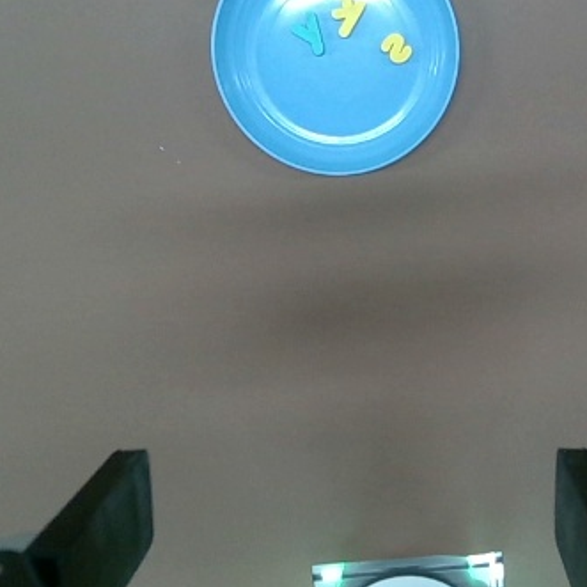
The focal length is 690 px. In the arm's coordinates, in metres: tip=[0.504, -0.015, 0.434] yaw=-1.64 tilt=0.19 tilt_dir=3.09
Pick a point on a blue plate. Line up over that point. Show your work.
Blue plate: at (336, 45)
Going straight down, the gripper lands at: (384, 138)
Offset right in the image ~ -0.037 m
Offset up in the image ~ 0.077 m
Image right, in the arm's axes = (cos(yaw), sin(yaw)) = (cos(-1.64), sin(-1.64)) = (-0.069, -0.998)
Image up, in the arm's axes = (-sin(yaw), cos(yaw)) = (0.998, -0.069)
Move = offset right * image right + offset up * image up = -0.037 * (-0.069, -0.998) + 0.077 * (0.998, -0.069) = (0.079, 0.032) m
New position = tip + move = (0.504, -0.015) + (0.079, 0.032) = (0.583, 0.017) m
Distance to move = sqrt(0.079**2 + 0.032**2) = 0.085 m
Lined up to begin with (within 0.02 m)? 0.085 >= 0.02, so no
